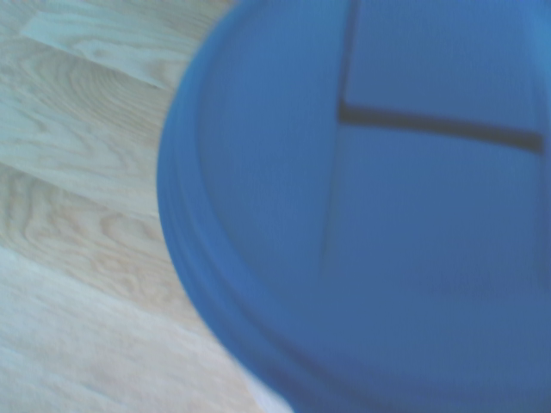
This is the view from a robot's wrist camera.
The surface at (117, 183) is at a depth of 34.3 cm.
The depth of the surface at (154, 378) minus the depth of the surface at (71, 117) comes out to -7.4 cm.
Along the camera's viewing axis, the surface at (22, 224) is 32.8 cm out.
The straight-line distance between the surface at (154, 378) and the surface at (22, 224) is 12.8 cm.
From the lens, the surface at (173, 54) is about 39.3 cm away.
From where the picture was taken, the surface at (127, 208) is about 33.5 cm away.
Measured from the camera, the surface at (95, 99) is 37.2 cm away.
